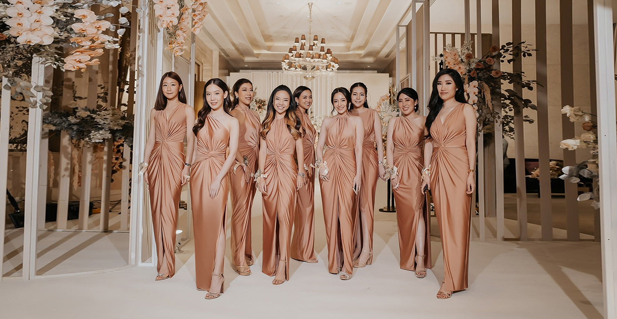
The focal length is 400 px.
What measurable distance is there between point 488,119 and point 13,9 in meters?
4.92

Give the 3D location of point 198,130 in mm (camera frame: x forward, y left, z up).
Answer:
(3332, 906, 237)

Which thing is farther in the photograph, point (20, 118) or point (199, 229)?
point (20, 118)

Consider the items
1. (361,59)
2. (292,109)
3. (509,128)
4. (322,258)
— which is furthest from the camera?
(361,59)

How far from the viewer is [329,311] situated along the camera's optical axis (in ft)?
9.54

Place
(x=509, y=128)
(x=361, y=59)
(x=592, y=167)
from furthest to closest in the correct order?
(x=361, y=59) > (x=509, y=128) > (x=592, y=167)

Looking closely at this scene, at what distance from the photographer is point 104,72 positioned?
5.74 metres

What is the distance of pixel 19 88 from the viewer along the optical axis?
314cm

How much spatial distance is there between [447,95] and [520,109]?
233 cm

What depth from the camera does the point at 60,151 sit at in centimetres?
572

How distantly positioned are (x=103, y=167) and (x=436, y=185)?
15.5ft

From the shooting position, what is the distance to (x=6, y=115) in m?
3.44

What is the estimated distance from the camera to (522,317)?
2.82 m

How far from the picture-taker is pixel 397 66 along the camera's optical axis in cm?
713

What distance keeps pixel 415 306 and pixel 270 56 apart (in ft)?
38.9

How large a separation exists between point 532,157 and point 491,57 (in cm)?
721

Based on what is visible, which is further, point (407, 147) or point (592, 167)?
point (407, 147)

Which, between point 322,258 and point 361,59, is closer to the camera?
point 322,258

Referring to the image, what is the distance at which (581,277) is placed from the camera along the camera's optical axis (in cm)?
377

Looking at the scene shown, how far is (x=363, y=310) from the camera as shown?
294 centimetres

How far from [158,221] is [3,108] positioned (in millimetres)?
1605

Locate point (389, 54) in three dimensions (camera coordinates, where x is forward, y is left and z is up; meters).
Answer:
(13.18, -2.66, 3.42)

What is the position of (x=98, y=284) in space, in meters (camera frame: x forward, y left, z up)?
(3.48, 1.82, -1.08)
